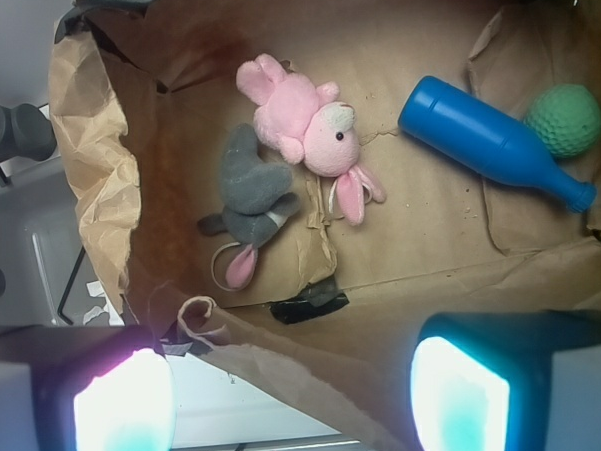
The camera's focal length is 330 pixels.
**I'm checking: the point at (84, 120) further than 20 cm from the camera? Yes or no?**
No

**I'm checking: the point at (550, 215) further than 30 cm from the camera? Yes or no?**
No

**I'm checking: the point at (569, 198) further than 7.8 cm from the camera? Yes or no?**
Yes

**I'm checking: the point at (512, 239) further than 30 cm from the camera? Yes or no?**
No

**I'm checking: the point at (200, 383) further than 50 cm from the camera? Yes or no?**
No

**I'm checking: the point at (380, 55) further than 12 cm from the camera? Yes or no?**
Yes

